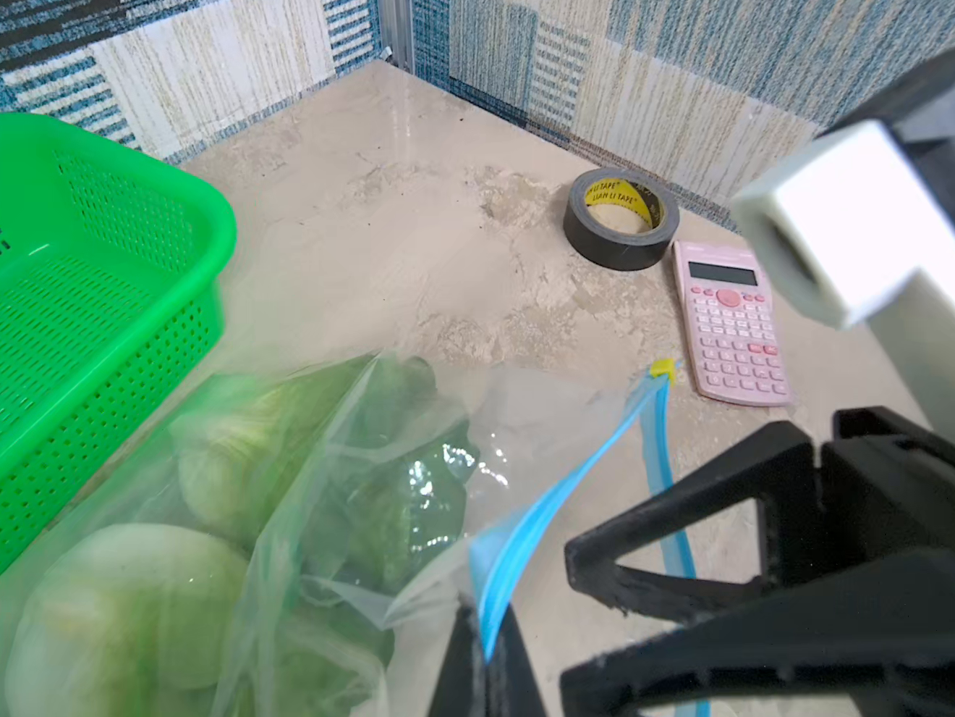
I'm curious how wide the tape roll is. Give it in metres. Format: JSON
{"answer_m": 0.103}
Tell me the distance from the viewpoint to the green basket. Give it in metres. Format: JSON
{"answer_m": 0.403}
Work out how far the tape roll is from the camera's viewpoint. Give it in metres. Format: JSON
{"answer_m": 0.444}
Give me the depth of the pink calculator. Give it in metres. Format: JSON
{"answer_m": 0.439}
What distance separates the pink calculator seen at 725,290 from the green basket seen at 21,254 (metres)? Format: JSON
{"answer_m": 0.603}
